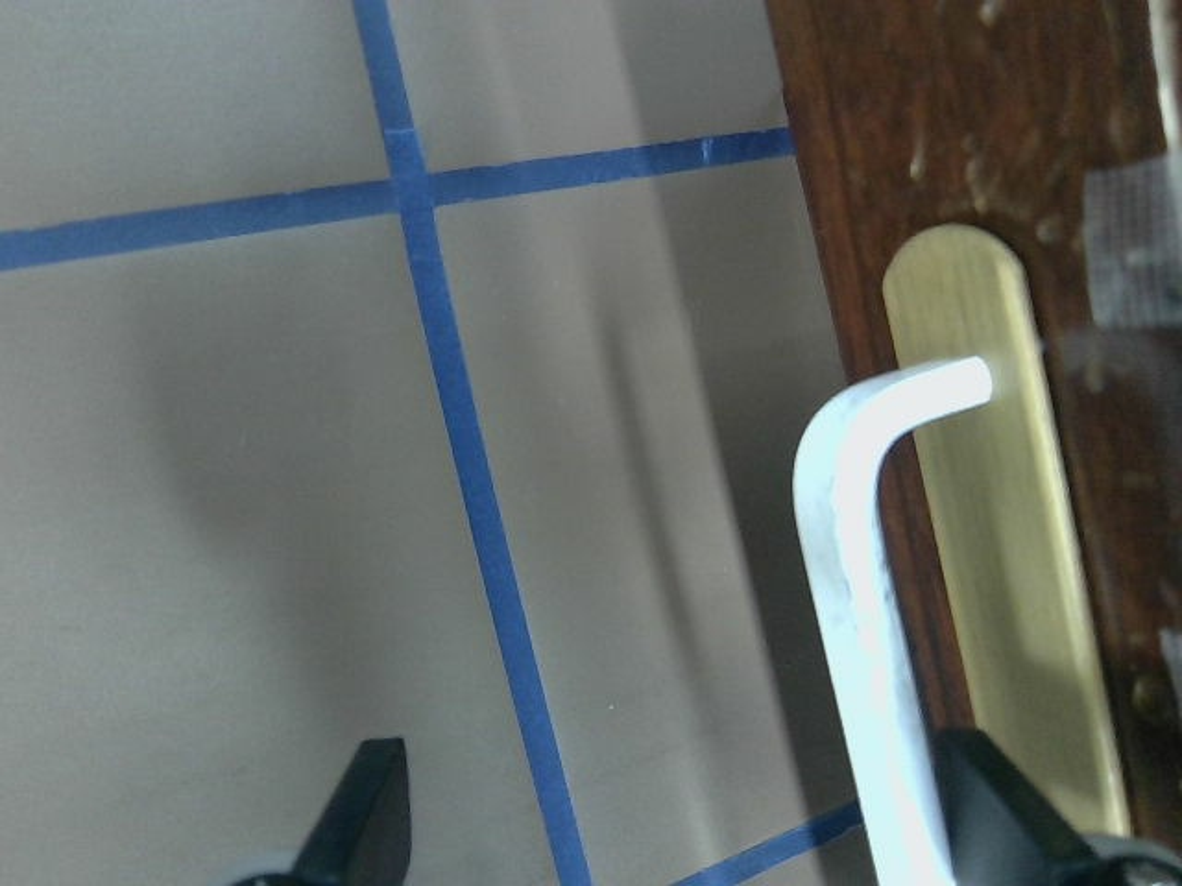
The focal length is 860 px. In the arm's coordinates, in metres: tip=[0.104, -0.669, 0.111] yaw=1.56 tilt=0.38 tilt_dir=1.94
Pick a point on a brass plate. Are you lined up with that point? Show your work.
Brass plate: pixel (1007, 554)
Where the gripper would land: (512, 639)
Gap right in the picture ~ 0.055 m
Gap up in the picture ~ 0.038 m
Picture right, in the arm's axes = (cos(yaw), sin(yaw)) = (cos(1.56), sin(1.56)) = (0.011, 1.000)
Picture up, in the arm's axes = (-sin(yaw), cos(yaw)) = (-1.000, 0.011)
Move = gap right * picture right + gap up * picture up = 0.055 * (0.011, 1.000) + 0.038 * (-1.000, 0.011) = (-0.037, 0.055) m
Target = tip + move = (0.104, -0.669) + (-0.037, 0.055) = (0.067, -0.614) m
Length of the move = sqrt((-0.037)**2 + 0.055**2) = 0.066 m
Lined up (within 0.02 m)? 0.066 >= 0.02, so no
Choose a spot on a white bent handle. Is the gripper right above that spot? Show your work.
White bent handle: pixel (854, 608)
Where the gripper would land: (512, 639)
Gap right in the picture ~ 0.021 m
Gap up in the picture ~ 0.030 m
Picture right, in the arm's axes = (cos(yaw), sin(yaw)) = (cos(1.56), sin(1.56)) = (0.011, 1.000)
Picture up, in the arm's axes = (-sin(yaw), cos(yaw)) = (-1.000, 0.011)
Move = gap right * picture right + gap up * picture up = 0.021 * (0.011, 1.000) + 0.030 * (-1.000, 0.011) = (-0.030, 0.021) m
Target = tip + move = (0.104, -0.669) + (-0.030, 0.021) = (0.074, -0.648) m
Length of the move = sqrt((-0.030)**2 + 0.021**2) = 0.037 m
Lined up (within 0.02 m)? 0.037 >= 0.02, so no
